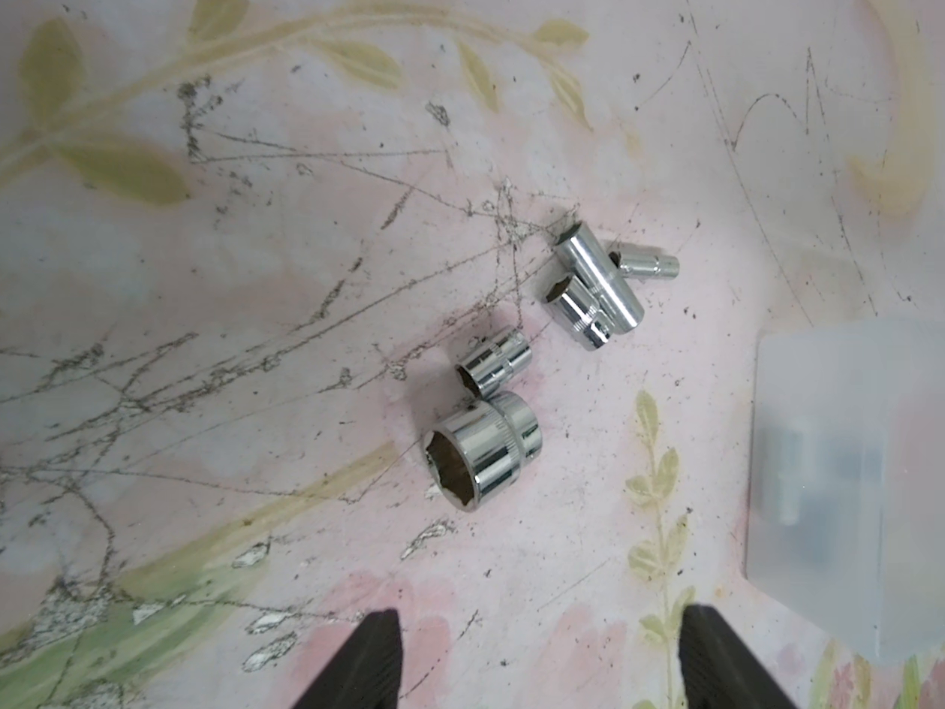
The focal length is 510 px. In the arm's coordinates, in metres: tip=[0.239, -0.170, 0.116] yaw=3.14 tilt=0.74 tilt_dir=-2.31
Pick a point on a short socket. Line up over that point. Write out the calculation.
Short socket: pixel (573, 302)
Going straight down, the gripper lands at: (393, 518)
Error right in the image ≈ 0.066 m
Error up in the image ≈ 0.075 m
Image right, in the arm's axes = (cos(yaw), sin(yaw)) = (cos(3.14), sin(3.14)) = (-1.000, 0.002)
Image up, in the arm's axes = (-sin(yaw), cos(yaw)) = (-0.002, -1.000)
Move = error right × image right + error up × image up = 0.066 × (-1.000, 0.002) + 0.075 × (-0.002, -1.000) = (-0.066, -0.075) m
Target = tip + move = (0.239, -0.170) + (-0.066, -0.075) = (0.173, -0.245) m
Length of the move = √((-0.066)² + (-0.075)²) = 0.100 m
Lined up to begin with (within 0.02 m)? 0.100 ≥ 0.02, so no
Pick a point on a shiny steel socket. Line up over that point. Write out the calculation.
Shiny steel socket: pixel (487, 440)
Going straight down, the gripper lands at: (393, 518)
Error right in the image ≈ 0.022 m
Error up in the image ≈ 0.027 m
Image right, in the arm's axes = (cos(yaw), sin(yaw)) = (cos(3.14), sin(3.14)) = (-1.000, 0.002)
Image up, in the arm's axes = (-sin(yaw), cos(yaw)) = (-0.002, -1.000)
Move = error right × image right + error up × image up = 0.022 × (-1.000, 0.002) + 0.027 × (-0.002, -1.000) = (-0.022, -0.027) m
Target = tip + move = (0.239, -0.170) + (-0.022, -0.027) = (0.217, -0.197) m
Length of the move = √((-0.022)² + (-0.027)²) = 0.035 m
Lined up to begin with (within 0.02 m)? 0.035 ≥ 0.02, so no
